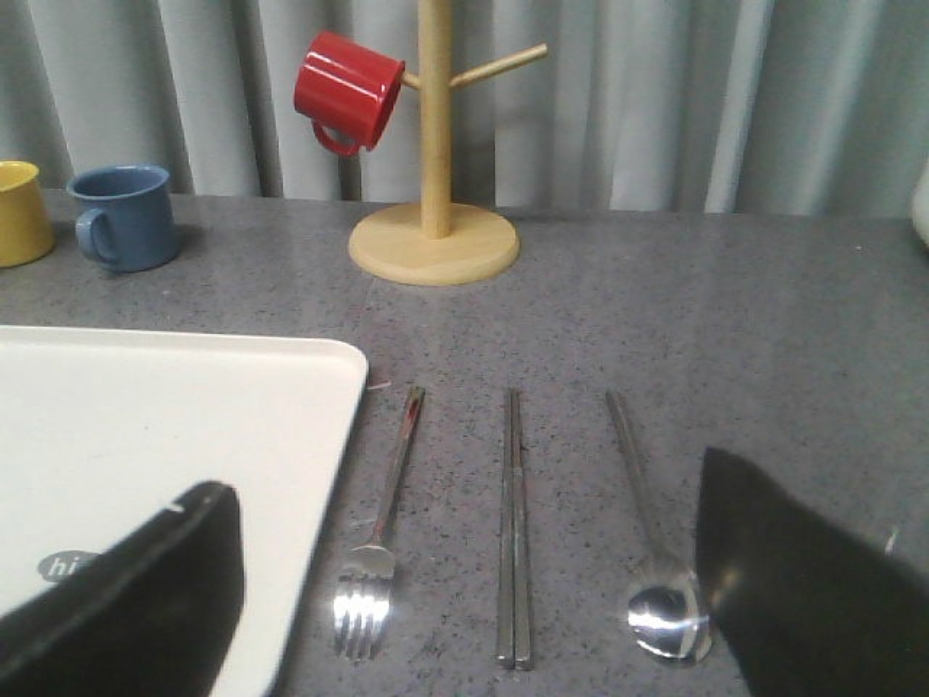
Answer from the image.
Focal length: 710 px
- Tell me the up/down offset of the spoon at column 652, row 539 relative to the end effector's line of sight in the wrist image. Reply in plain English.
- Looks like 146 millimeters down.
- Is the tray at column 147, row 421 or the fork at column 381, row 524 nearer my end effector? Reply in plain English.
- The fork is nearer.
- What's the sideways correction so the jaws line up with the spoon at column 652, row 539? Reply in plain English.
- Around 89 millimeters right.
- what's the forward distance to the spoon at column 652, row 539 from the fingertips along the gripper's axis
Reply in plain English.
- Approximately 194 millimeters.
